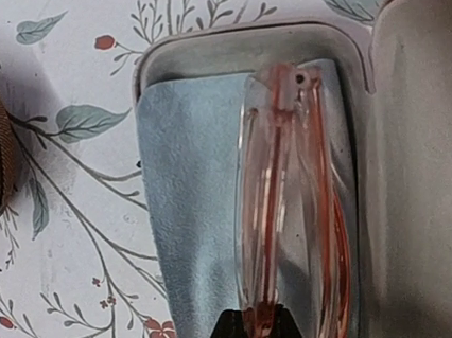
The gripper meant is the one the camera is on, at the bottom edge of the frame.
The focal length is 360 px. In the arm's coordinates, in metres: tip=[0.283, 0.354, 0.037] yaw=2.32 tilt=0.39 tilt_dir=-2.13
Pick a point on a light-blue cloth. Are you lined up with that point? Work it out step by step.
Light-blue cloth: at (189, 117)
Going straight down, the gripper lands at: (256, 323)
Gap right in the image ≈ -0.023 m
Gap up in the image ≈ 0.058 m
Image right, in the arm's axes = (cos(yaw), sin(yaw)) = (cos(2.32), sin(2.32)) = (-0.681, 0.732)
Image up, in the arm's axes = (-sin(yaw), cos(yaw)) = (-0.732, -0.681)
Move = gap right · image right + gap up · image up = -0.023 · (-0.681, 0.732) + 0.058 · (-0.732, -0.681) = (-0.027, -0.056) m
Target = tip + move = (0.283, 0.354) + (-0.027, -0.056) = (0.256, 0.298) m
Length of the move = √((-0.027)² + (-0.056)²) = 0.062 m
Lined up (within 0.02 m)? 0.062 ≥ 0.02, so no
